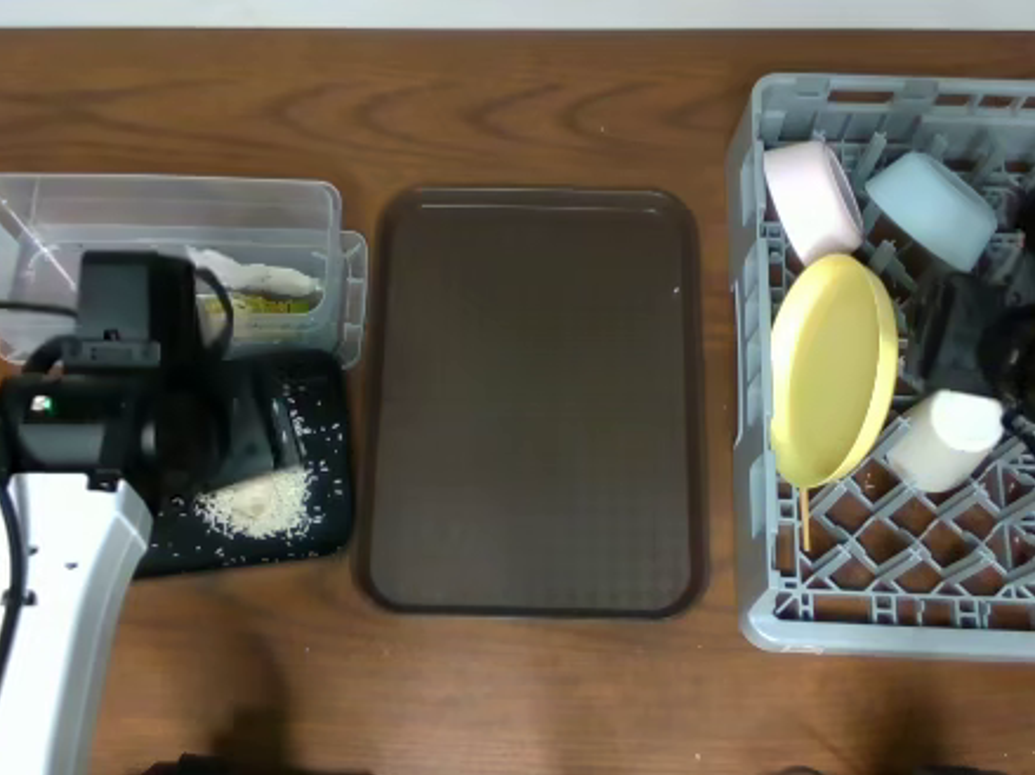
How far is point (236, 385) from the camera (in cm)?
67.9
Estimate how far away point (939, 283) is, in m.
0.641
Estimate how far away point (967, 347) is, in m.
0.630
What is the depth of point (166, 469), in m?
0.528
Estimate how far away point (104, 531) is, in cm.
47.6
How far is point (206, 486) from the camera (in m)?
0.678
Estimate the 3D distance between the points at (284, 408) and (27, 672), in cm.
28.5
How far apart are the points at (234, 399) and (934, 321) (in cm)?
43.2
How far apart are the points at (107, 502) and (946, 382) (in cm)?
47.0
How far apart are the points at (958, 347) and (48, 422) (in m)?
0.497
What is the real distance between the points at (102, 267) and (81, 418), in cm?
10.1
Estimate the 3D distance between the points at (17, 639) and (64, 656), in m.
0.020
